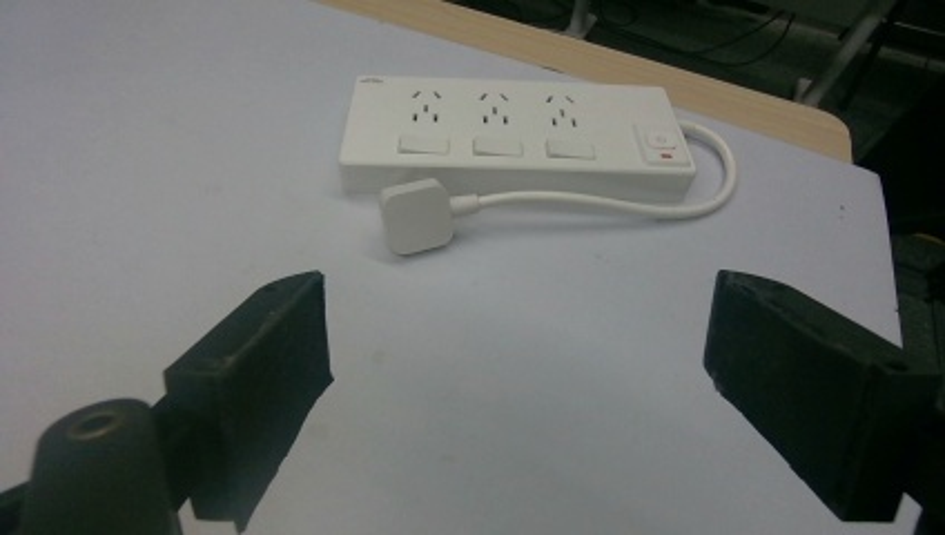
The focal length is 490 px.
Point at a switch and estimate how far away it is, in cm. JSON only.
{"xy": [415, 143], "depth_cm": 28.6}
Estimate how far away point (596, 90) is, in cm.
32.8
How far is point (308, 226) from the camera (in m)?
0.28
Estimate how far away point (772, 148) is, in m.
0.34
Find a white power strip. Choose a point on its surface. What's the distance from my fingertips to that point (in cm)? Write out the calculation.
Where the fingertips would meet: at (510, 295), depth: about 11.2 cm
White power strip: at (498, 137), depth: about 29.6 cm
Forward = object depth - fingertip depth = 29.6 - 11.2 = 18.4 cm
Right of the fingertips: about 0.7 cm
Down from the fingertips: about -8.6 cm
Distance = sqrt(forward^2 + right^2 + down^2) = sqrt(18.4^2 + 0.7^2 + (-8.6)^2) = 20.3 cm
